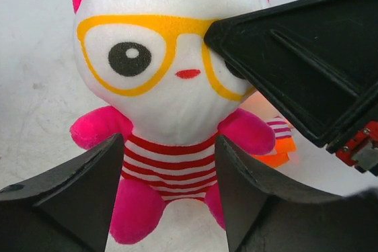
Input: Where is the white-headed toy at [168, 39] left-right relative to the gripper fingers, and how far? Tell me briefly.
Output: That's 0.001 metres to the left.
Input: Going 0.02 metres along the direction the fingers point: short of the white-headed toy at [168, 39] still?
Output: yes
